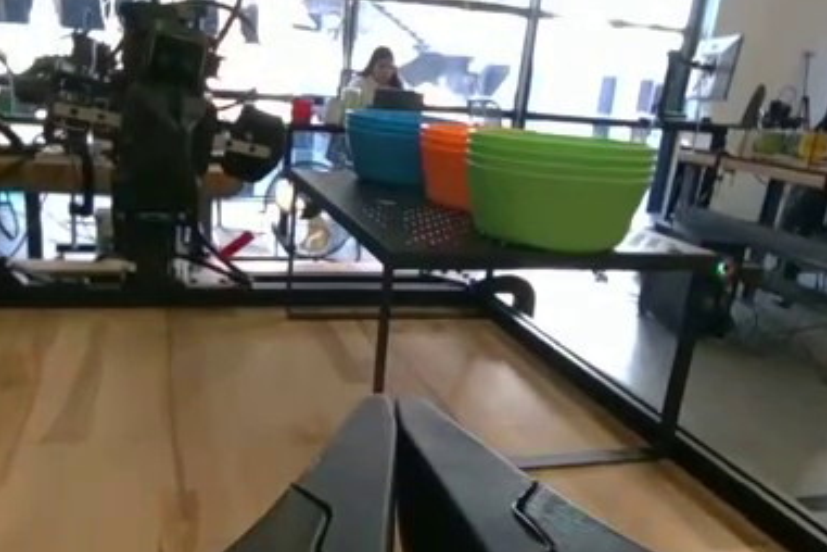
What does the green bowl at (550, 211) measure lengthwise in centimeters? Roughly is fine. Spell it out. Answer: ten centimetres
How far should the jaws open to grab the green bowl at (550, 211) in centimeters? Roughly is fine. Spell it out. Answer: five centimetres
